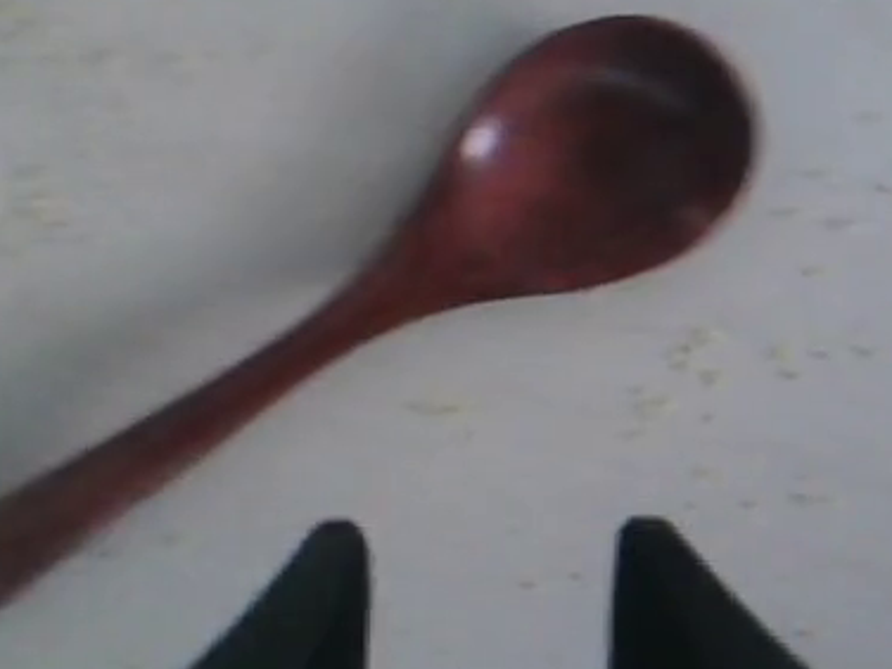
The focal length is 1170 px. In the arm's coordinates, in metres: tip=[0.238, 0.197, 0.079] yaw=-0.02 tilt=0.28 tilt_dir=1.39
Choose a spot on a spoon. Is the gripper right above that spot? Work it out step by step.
Spoon: pixel (603, 153)
Going straight down, the gripper lands at: (465, 432)
Error right in the picture ≈ 0.022 m
Error up in the picture ≈ 0.049 m
Picture right, in the arm's axes = (cos(yaw), sin(yaw)) = (cos(-0.02), sin(-0.02)) = (1.000, -0.020)
Picture up, in the arm's axes = (-sin(yaw), cos(yaw)) = (0.020, 1.000)
Move = error right * picture right + error up * picture up = 0.022 * (1.000, -0.020) + 0.049 * (0.020, 1.000) = (0.023, 0.049) m
Target = tip + move = (0.238, 0.197) + (0.023, 0.049) = (0.261, 0.246) m
Distance to move = sqrt(0.023^2 + 0.049^2) = 0.054 m
Lined up (within 0.02 m)? 0.054 >= 0.02, so no
